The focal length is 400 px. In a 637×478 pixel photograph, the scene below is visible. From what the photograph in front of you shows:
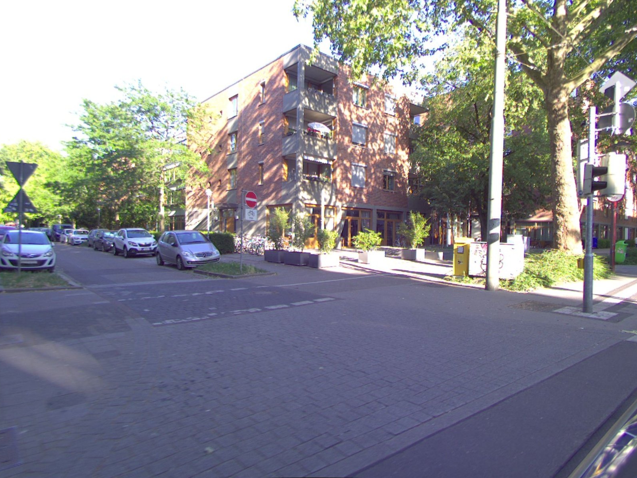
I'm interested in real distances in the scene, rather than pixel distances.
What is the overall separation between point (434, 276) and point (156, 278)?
946cm

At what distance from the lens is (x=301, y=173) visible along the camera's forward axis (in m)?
26.8

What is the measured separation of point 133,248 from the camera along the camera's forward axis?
2209cm

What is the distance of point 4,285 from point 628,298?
49.0 ft

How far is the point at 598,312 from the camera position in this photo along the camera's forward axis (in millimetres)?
7600

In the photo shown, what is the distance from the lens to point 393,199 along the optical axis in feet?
109

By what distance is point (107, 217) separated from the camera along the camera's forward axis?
49.0m

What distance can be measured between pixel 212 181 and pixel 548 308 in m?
32.6

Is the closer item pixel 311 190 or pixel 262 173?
pixel 311 190

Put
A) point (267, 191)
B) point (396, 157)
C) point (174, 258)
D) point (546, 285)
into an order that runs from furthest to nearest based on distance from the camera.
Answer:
point (396, 157), point (267, 191), point (174, 258), point (546, 285)

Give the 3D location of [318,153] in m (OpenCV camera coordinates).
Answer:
(0.02, -5.75, 27.75)

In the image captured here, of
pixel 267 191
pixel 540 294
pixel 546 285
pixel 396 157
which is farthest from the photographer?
pixel 396 157

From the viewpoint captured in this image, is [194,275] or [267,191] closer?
[194,275]

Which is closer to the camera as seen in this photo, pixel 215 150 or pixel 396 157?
pixel 396 157

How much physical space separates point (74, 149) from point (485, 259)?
4383 centimetres

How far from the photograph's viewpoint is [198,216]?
1526 inches

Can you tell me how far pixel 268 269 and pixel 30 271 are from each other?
782 centimetres

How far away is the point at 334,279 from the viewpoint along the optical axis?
495 inches

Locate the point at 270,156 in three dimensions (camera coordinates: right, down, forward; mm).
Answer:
(-3569, -5885, 29182)

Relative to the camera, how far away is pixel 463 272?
12.8 m

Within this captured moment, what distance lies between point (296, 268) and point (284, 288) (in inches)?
212

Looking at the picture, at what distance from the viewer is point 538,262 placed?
480 inches

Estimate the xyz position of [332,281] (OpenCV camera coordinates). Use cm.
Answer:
(44, 125, 1236)
